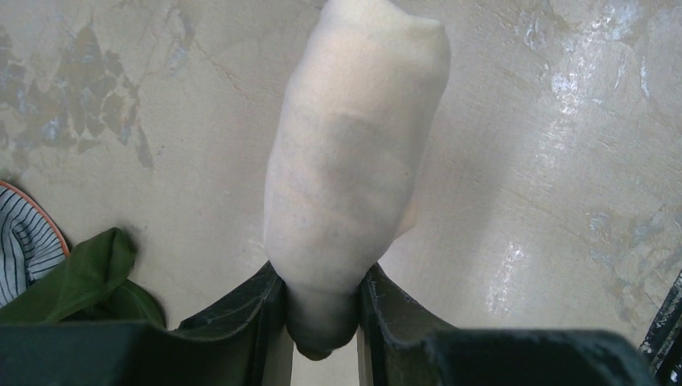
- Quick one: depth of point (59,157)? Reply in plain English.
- Point (59,157) is at a depth of 28.7 centimetres.
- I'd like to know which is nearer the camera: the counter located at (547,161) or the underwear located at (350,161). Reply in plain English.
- Between the counter located at (547,161) and the underwear located at (350,161), the one that comes first in depth is the underwear.
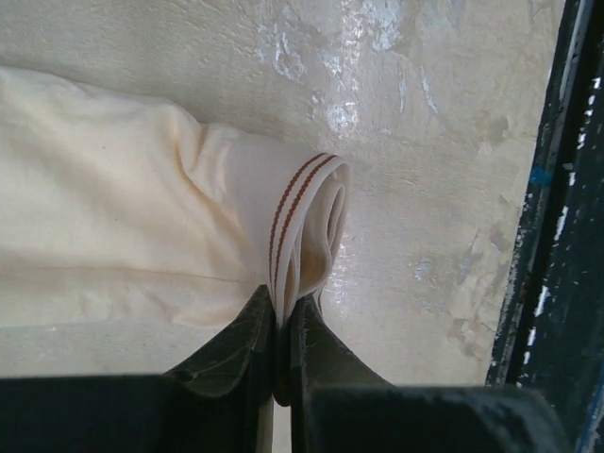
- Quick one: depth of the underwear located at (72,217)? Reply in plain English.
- The underwear located at (72,217) is at a depth of 15.5 centimetres.
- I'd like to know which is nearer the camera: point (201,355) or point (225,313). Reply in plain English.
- Between point (201,355) and point (225,313), the one that comes first in depth is point (201,355).
